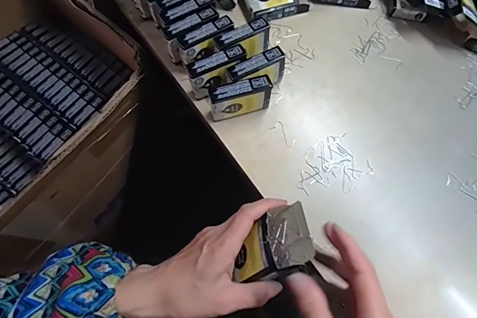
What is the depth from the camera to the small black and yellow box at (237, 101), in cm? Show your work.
Opposite edges: (210, 105), (271, 90)
True size parallel to the image plane ≈ 7.6 cm
Apparent size = √((271 − 210)² + (105 − 90)²) = 63 px
Focal length ≈ 330 px
Distance = focal length × true size / apparent size = 330 × 7.6 / 63 = 39.8 cm
